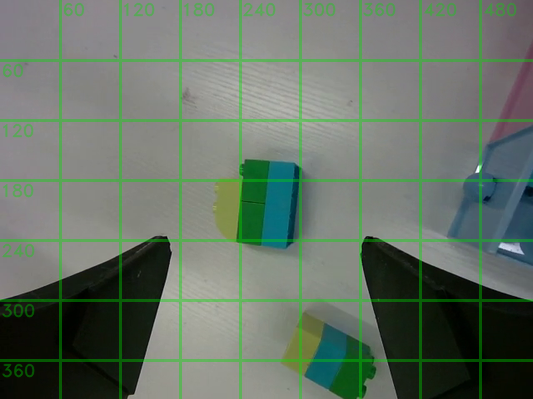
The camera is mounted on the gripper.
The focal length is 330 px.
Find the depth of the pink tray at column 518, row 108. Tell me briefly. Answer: Depth: 8.5 in.
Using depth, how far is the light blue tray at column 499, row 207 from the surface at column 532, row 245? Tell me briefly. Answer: Approximately 3.2 in.
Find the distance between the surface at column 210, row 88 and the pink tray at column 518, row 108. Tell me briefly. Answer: The distance is about 9.0 in.
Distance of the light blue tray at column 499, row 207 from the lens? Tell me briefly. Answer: Maybe 6.8 in.
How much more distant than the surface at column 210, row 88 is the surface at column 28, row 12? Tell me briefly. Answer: Close to 2.0 in.
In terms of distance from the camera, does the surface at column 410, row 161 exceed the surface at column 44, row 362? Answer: Yes.
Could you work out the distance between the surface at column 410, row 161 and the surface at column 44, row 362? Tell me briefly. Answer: About 9.6 in.
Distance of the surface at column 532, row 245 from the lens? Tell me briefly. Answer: It's 8.8 in away.
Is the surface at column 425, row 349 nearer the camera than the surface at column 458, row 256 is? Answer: Yes.
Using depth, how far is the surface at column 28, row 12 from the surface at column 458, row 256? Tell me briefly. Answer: approx 18.2 in
